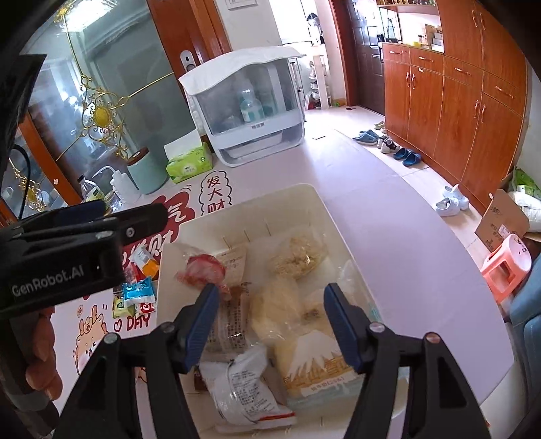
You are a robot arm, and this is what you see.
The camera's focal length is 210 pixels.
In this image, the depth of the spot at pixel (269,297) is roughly 230mm.
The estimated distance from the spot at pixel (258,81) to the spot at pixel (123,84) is 456mm.
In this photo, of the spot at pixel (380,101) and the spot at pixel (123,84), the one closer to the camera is the spot at pixel (123,84).
